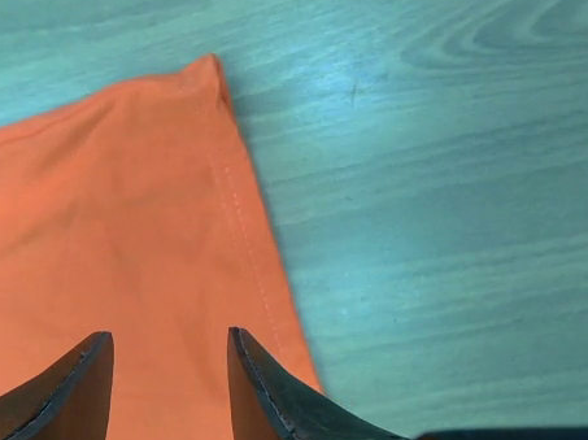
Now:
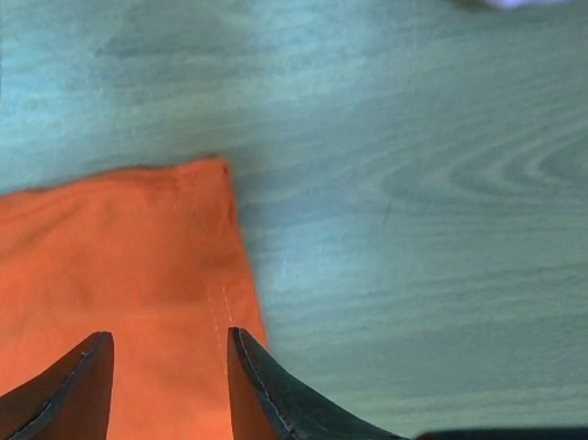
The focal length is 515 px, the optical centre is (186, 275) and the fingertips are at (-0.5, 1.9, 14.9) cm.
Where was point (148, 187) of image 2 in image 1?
[156, 91]
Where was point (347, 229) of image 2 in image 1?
[335, 109]
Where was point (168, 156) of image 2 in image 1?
[175, 63]
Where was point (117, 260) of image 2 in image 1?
[135, 162]
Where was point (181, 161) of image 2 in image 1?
[183, 65]
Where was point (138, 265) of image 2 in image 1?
[154, 161]
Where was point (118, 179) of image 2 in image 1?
[131, 86]
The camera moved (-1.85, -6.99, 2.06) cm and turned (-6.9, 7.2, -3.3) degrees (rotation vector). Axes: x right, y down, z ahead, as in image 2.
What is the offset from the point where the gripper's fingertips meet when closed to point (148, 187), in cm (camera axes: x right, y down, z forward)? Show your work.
Same point in image 1: (156, 91)
Lens distortion: small
Without the rotation = (156, 91) rotated by (6.9, -7.2, 3.3) degrees = (100, 11)
Disparity in y = 11 - 187 = -176 px
Pixels from centre = 11 - 275 = -264 px
Depth = (focal length * move down - pixels from centre * move ahead) / disparity = (515 * (-6.99) - (-264) * 2.06) / (-176) = (-3599.85 - (-543.84)) / (-176) = -3056.01 / (-176) = 17.4 cm
Right of the camera = (x - centre x) * depth / focal length = (148 - 186) * 17.4 / 515 = -1.3 cm
Down from the camera = (y - centre y) * depth / focal length = (187 - 275) * 17.4 / 515 = -3.0 cm
Offset = (right, down, depth) - fingertips = (-1.3, -3.0, 17.4) - (-0.5, 1.9, 14.9) = (-0.8, -4.9, 2.5) cm
Between the fingers? no
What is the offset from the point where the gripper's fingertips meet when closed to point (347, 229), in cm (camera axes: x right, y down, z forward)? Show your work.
Same point in image 1: (335, 109)
Lens distortion: small
Without the rotation = (335, 109) rotated by (6.9, -7.2, 3.3) degrees = (283, 51)
Disparity in y = 51 - 229 = -178 px
Pixels from centre = 51 - 275 = -224 px
Depth = (focal length * move down - pixels from centre * move ahead) / disparity = (515 * (-6.99) - (-224) * 2.06) / (-178) = (-3599.85 - (-461.44)) / (-178) = -3138.41 / (-178) = 17.6 cm
Right of the camera = (x - centre x) * depth / focal length = (347 - 186) * 17.6 / 515 = 5.5 cm
Down from the camera = (y - centre y) * depth / focal length = (229 - 275) * 17.6 / 515 = -1.6 cm
Offset = (right, down, depth) - fingertips = (5.5, -1.6, 17.6) - (-0.5, 1.9, 14.9) = (6.0, -3.5, 2.7) cm
Between the fingers? no
